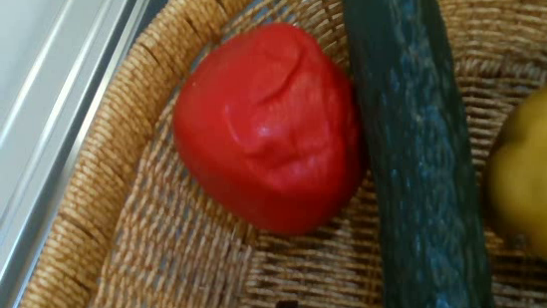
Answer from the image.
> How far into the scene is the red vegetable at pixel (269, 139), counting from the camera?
20.4 cm, roughly.
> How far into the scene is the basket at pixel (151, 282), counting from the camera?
23.3 cm, roughly.
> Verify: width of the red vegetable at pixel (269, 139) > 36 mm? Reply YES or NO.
YES.
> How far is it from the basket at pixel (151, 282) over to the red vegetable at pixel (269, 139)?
The distance is about 7.6 cm.
